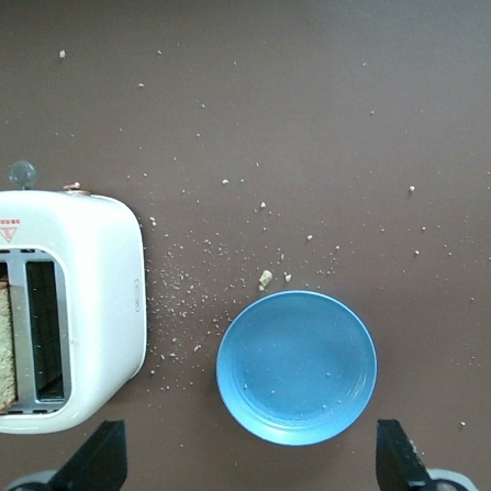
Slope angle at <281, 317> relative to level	12°
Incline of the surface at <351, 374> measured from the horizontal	20°
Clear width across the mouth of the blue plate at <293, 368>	7.3 in
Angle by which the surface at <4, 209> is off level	10°
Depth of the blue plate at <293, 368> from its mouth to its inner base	0.8 in
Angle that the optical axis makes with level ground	86°
